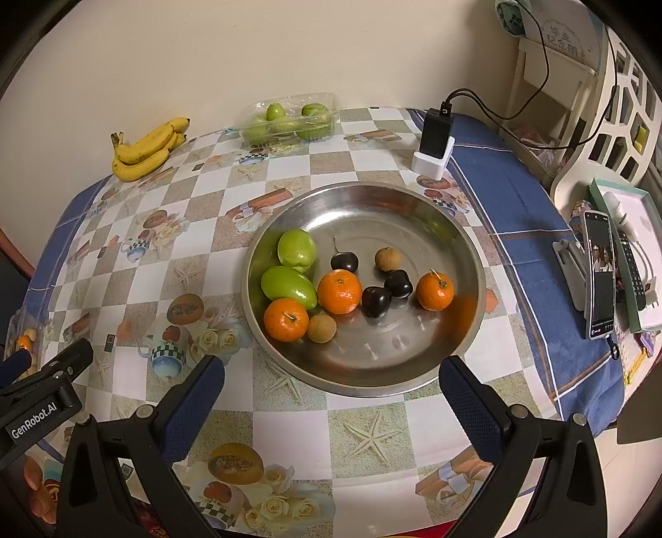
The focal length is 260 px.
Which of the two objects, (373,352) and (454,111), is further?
(454,111)

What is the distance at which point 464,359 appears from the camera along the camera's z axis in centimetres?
20.9

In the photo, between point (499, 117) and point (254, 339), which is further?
point (499, 117)

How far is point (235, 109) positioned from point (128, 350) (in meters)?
0.529

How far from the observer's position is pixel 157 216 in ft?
1.131

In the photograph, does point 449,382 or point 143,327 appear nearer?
point 449,382

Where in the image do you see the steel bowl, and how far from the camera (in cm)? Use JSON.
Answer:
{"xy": [413, 372], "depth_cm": 19.2}

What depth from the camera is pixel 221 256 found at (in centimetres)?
29.0

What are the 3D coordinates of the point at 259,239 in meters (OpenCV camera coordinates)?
(-0.074, -0.047, 0.255)

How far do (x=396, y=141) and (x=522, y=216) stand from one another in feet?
0.822

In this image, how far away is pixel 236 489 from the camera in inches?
6.07

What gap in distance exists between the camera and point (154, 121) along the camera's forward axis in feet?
1.366

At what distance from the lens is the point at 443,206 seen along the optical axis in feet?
1.001

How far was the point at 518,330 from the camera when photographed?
215 millimetres

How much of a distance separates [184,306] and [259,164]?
0.842 feet

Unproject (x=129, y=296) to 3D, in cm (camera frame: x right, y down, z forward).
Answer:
(-27.8, 1.6, 27.3)

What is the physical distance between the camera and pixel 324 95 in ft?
1.358

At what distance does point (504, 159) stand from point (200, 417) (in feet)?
1.898
